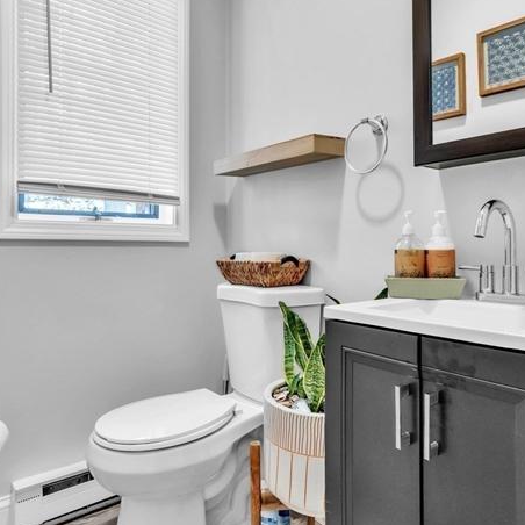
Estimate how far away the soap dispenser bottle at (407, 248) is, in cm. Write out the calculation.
Opposite edges: (409, 211), (409, 278)
True size ≈ 18.2 cm
Size in pixels = 278 - 211 = 67 px
Focal length ≈ 470 px
Depth = focal length × true size / size in pixels = 470 × 18.2 / 67 = 127.7 cm
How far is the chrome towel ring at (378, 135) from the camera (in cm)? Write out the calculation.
Opposite edges: (366, 116), (366, 175)
True size ≈ 19.2 cm
Size in pixels = 175 - 116 = 59 px
Depth = focal length × true size / size in pixels = 470 × 19.2 / 59 = 152.9 cm
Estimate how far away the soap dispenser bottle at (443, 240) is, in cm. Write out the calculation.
Opposite edges: (438, 210), (442, 278)
True size ≈ 17.9 cm
Size in pixels = √((442 - 438)² + (278 - 210)²) = 68 px
Depth = focal length × true size / size in pixels = 470 × 17.9 / 68 = 123.7 cm
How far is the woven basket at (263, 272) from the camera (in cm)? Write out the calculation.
Opposite edges: (219, 271), (310, 269)
True size ≈ 33.8 cm
Size in pixels = √((310 - 219)² + (271 - 269)²) = 91 px
Depth = focal length × true size / size in pixels = 470 × 33.8 / 91 = 174.6 cm
